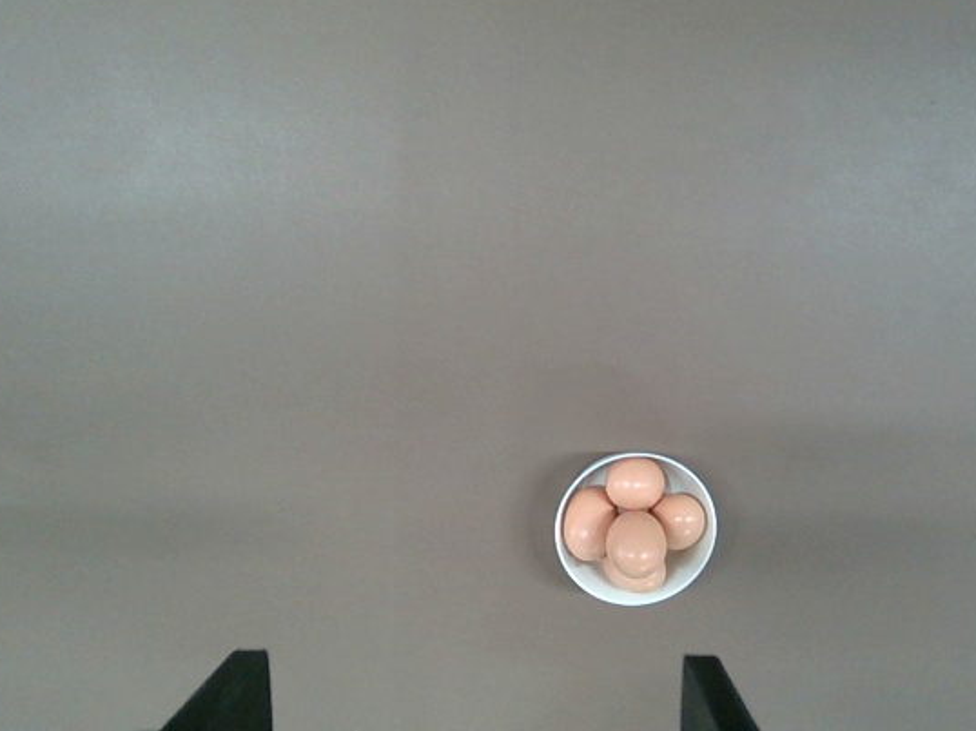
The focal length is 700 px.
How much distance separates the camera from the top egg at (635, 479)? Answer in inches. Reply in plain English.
The z-distance from the camera to the top egg at (635, 479) is 19.7 in.

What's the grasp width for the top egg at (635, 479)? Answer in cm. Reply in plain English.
The breadth of the top egg at (635, 479) is about 4.2 cm.

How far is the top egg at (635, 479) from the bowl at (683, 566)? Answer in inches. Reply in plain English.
The estimated distance from the bowl at (683, 566) to the top egg at (635, 479) is 3.5 in.

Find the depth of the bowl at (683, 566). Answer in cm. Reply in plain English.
The distance from the camera to the bowl at (683, 566) is 53.4 cm.

